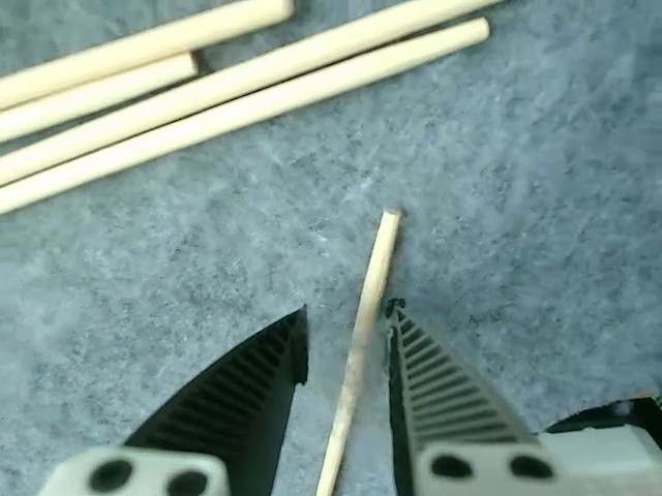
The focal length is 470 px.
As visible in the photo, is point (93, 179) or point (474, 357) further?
point (474, 357)

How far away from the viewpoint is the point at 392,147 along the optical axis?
0.113 meters

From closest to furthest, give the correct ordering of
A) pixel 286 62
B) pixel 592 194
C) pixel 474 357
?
1. pixel 286 62
2. pixel 592 194
3. pixel 474 357

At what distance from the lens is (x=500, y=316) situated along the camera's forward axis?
0.459 feet

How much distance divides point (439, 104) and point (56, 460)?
0.183m

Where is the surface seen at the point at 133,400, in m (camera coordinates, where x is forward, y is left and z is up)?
(0.158, 0.066, -0.051)

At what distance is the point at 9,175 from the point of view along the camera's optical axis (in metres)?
0.111

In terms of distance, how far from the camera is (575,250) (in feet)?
0.421

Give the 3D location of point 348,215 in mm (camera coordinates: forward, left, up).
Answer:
(122, -4, 9)

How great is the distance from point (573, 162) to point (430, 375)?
0.210 ft

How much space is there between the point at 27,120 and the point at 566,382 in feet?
0.558

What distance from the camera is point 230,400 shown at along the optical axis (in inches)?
3.76

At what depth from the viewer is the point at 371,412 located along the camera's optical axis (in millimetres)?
159

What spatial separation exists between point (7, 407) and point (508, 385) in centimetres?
17.0

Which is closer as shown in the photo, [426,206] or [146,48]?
[146,48]

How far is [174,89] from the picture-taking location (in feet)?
0.350

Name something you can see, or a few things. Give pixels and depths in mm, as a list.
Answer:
- lone chopstick (372, 280): 130 mm

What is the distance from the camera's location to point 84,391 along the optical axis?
15.6 centimetres
